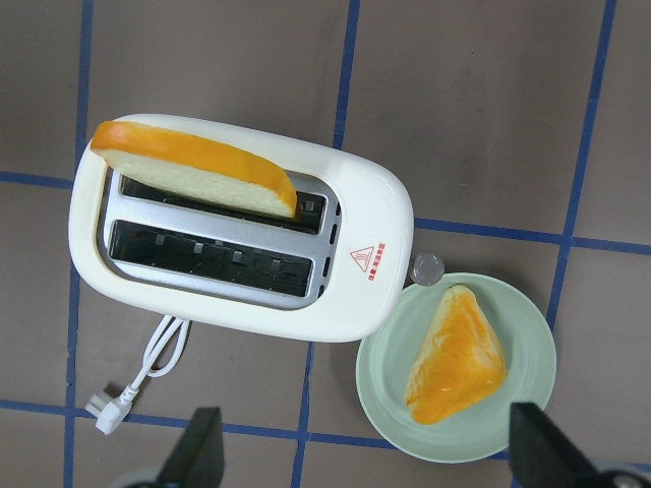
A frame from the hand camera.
Query: Camera-to-spot at pixel column 561, row 393 range, in inches?
Result: 19.8
Query: Camera-to-spot at pixel column 124, row 193 range, in inches?
Result: 12.1
Query: Camera-to-spot at pixel column 131, row 446 range, in inches?
Result: 19.8
